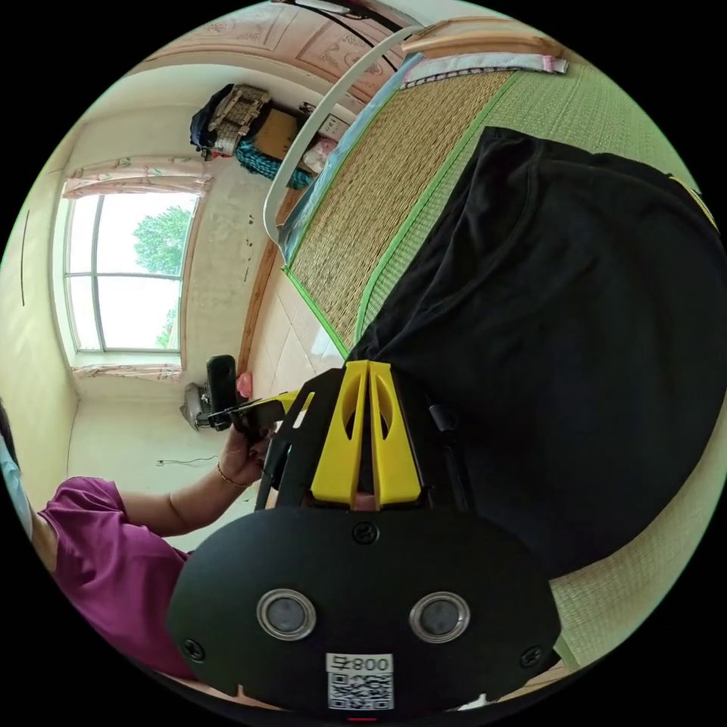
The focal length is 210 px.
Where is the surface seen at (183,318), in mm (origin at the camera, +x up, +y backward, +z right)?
(633, -2017, -2299)

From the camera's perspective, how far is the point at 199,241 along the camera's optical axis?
159.9 cm

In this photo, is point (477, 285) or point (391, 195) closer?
point (477, 285)

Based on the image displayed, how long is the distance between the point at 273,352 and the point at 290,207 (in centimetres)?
154.3

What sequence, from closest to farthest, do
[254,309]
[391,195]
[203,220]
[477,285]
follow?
[477,285] < [391,195] < [203,220] < [254,309]

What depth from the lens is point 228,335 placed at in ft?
8.145

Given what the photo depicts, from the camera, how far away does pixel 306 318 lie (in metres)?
1.577

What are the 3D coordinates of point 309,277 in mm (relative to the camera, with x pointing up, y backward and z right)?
(182, -393, -118)

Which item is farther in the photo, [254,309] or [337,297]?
[254,309]

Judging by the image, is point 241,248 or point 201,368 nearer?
point 241,248

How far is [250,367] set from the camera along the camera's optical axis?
2804 millimetres

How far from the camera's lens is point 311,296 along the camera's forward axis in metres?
0.384

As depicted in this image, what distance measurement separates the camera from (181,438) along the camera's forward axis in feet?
7.303

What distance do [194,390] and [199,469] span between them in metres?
1.171

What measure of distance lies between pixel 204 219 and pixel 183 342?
159.7cm

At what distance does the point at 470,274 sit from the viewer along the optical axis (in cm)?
15.6

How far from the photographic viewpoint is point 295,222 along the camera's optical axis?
453 mm

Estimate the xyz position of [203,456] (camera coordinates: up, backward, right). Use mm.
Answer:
(-1168, -2233, -2230)

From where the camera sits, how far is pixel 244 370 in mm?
3020

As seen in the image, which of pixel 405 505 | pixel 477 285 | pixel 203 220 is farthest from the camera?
pixel 203 220

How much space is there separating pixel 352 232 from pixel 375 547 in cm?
37.8

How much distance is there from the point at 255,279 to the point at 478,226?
2.657 m

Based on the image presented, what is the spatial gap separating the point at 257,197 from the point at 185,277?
3.915ft
